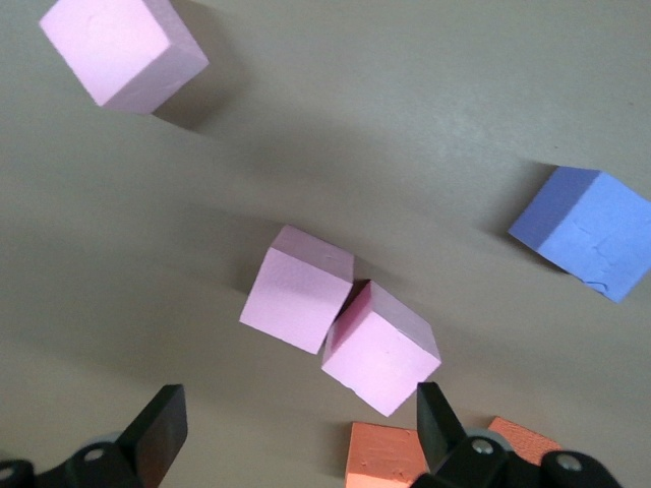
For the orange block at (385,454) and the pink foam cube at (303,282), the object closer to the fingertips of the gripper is the pink foam cube.
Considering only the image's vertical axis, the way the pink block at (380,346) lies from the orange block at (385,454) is up.
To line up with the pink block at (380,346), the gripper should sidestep right.
